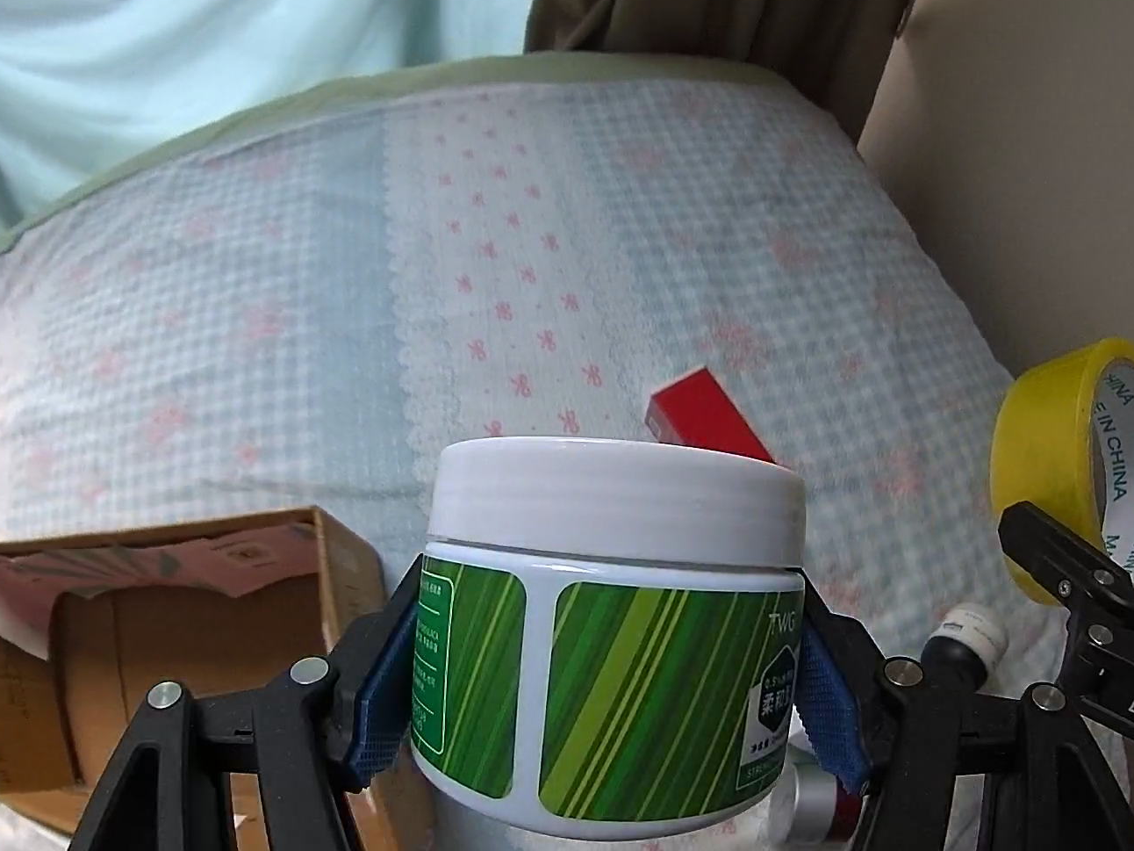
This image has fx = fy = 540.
1. How far is the green-labelled white jar from me, looking through this camera?
6.4 centimetres
2. Looking at the white lid seen at (532, 493), how wide is it?
1.5 centimetres
3. What distance is there between the green-labelled white jar seen at (610, 600) and the cardboard box seen at (235, 572)?
27.2 centimetres
4. I want to know how far the white lid seen at (532, 493) is from the camera.
7.0 centimetres
